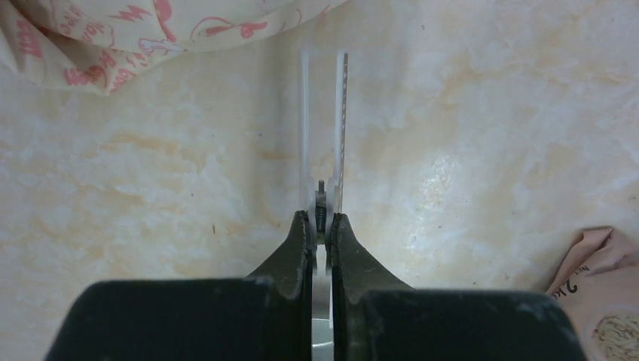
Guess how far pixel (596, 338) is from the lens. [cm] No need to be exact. 24 cm.
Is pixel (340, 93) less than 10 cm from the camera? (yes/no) No.
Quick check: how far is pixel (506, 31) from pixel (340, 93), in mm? 129 mm.
